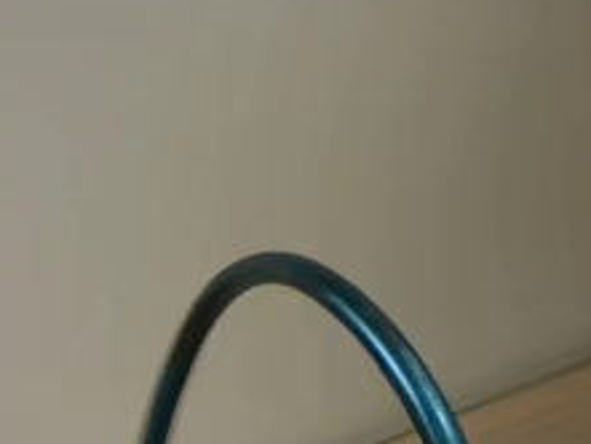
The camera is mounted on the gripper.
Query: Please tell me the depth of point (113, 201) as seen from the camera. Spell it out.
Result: Forty-nine centimetres
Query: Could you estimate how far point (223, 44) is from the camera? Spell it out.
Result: Forty-five centimetres
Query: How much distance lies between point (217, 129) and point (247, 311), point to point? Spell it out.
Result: Thirteen centimetres
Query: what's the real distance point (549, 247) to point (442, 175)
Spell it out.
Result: Eleven centimetres
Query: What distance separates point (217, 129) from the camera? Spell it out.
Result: Forty-eight centimetres
